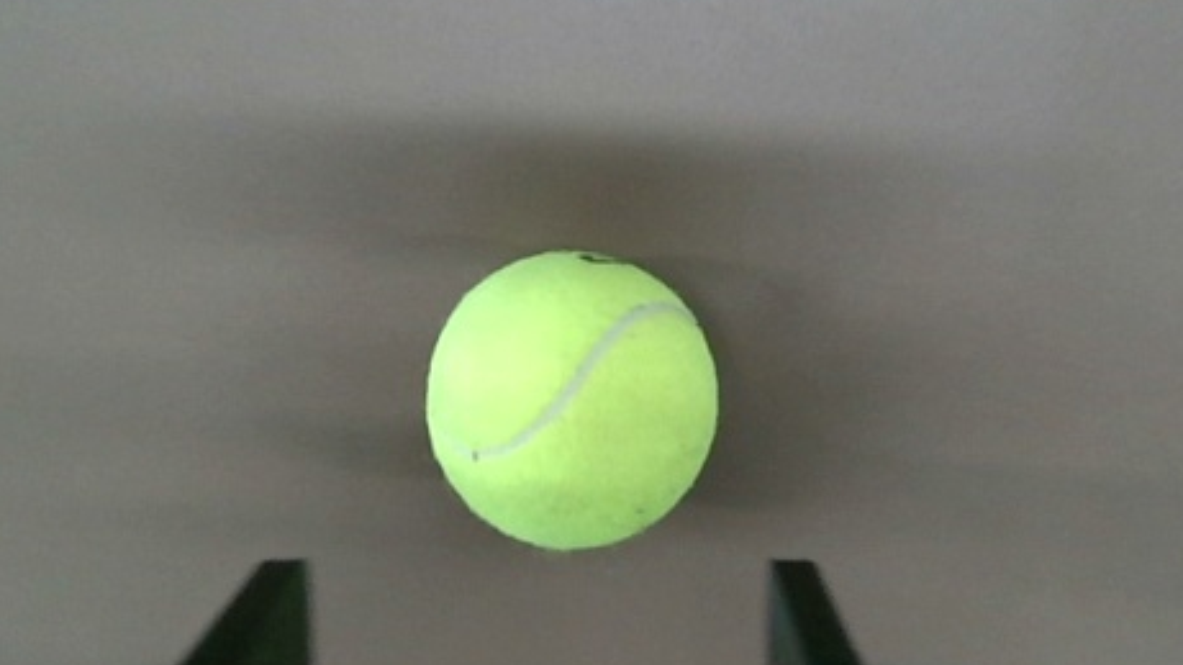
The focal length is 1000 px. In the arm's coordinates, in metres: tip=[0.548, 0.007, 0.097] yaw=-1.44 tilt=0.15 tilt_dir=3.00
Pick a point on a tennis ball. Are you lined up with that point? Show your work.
Tennis ball: pixel (573, 386)
Spot straight below the gripper: (561, 457)
Error right in the picture ≈ 0.003 m
Error up in the picture ≈ 0.015 m
Picture right, in the arm's axes = (cos(yaw), sin(yaw)) = (cos(-1.44), sin(-1.44)) = (0.130, -0.991)
Picture up, in the arm's axes = (-sin(yaw), cos(yaw)) = (0.991, 0.130)
Move = error right * picture right + error up * picture up = 0.003 * (0.130, -0.991) + 0.015 * (0.991, 0.130) = (0.015, -0.001) m
New position = tip + move = (0.548, 0.007) + (0.015, -0.001) = (0.563, 0.006) m
Distance to move = sqrt(0.015^2 + (-0.001)^2) = 0.015 m
Lined up (within 0.02 m)? 0.015 < 0.02, so yes
